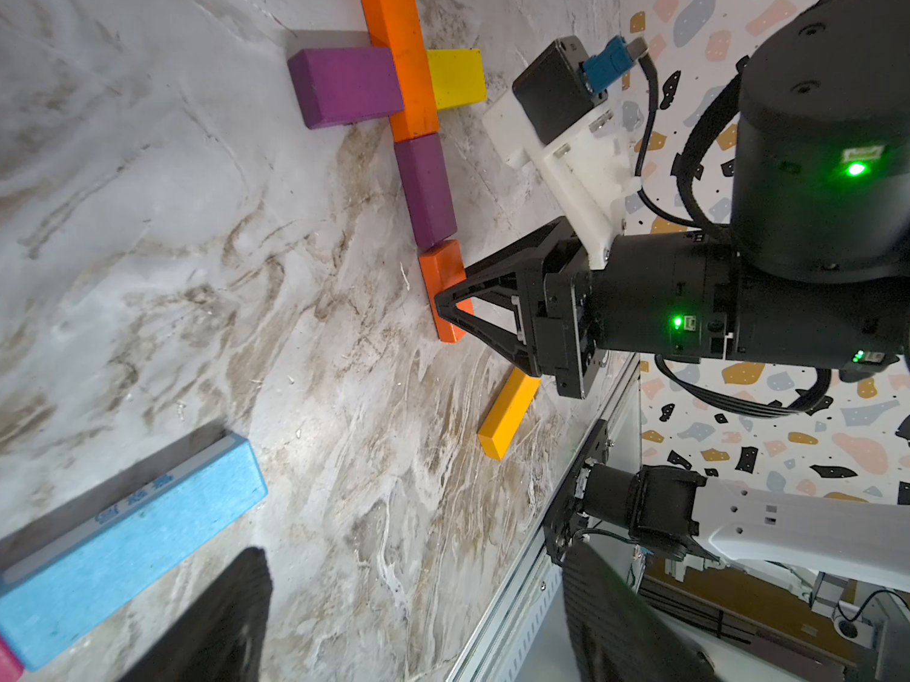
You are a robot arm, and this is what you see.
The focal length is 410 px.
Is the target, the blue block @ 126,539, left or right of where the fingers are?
left
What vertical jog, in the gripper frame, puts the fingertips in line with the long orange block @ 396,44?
up: 11.9 centimeters
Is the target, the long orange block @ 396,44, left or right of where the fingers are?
left
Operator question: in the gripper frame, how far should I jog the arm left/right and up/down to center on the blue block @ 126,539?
left: 10.2 centimeters / down: 3.8 centimeters
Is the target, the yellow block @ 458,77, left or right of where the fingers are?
right
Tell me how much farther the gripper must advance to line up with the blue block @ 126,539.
3.5 centimeters
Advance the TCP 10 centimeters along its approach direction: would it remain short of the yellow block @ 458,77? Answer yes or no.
yes
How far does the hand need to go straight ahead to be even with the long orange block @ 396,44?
20.2 centimeters
